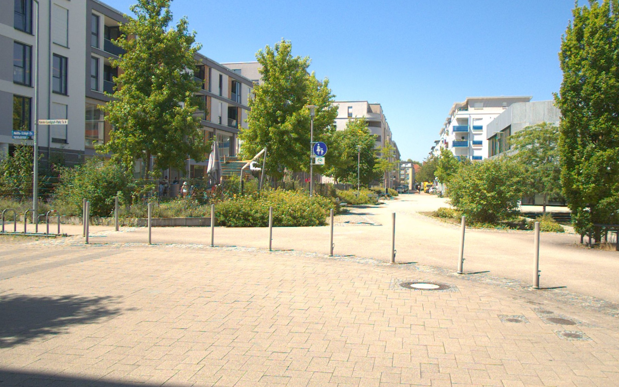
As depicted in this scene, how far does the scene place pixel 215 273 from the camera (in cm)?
954

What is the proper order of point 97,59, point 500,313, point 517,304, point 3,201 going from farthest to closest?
point 97,59 > point 3,201 > point 517,304 > point 500,313

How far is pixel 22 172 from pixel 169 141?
5.67 metres

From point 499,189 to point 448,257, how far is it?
10.6 metres

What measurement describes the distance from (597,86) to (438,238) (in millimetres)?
5608

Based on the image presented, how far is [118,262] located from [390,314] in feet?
20.0

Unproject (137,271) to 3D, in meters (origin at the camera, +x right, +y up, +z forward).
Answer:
(-2.98, -1.29, 9.55)

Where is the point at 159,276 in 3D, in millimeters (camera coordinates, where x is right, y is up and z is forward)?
(-2512, -1329, 9283)

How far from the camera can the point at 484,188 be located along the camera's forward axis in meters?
21.7

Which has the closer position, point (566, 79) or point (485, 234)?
point (566, 79)

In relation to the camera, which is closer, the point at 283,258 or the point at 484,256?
the point at 283,258

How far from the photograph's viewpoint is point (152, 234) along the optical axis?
1556cm

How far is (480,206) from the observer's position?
21.6m

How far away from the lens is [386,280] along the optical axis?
8.91 meters

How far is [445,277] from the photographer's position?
9281 millimetres

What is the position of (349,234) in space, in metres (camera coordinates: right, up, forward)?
(1.19, -1.16, 16.42)

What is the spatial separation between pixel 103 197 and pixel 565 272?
14388mm

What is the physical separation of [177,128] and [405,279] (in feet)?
48.5

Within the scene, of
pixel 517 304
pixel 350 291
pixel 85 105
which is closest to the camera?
pixel 517 304

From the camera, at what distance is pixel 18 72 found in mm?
31065

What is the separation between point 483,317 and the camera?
6578 mm

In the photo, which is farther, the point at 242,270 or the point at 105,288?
the point at 242,270

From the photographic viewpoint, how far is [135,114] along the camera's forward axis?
2069 centimetres
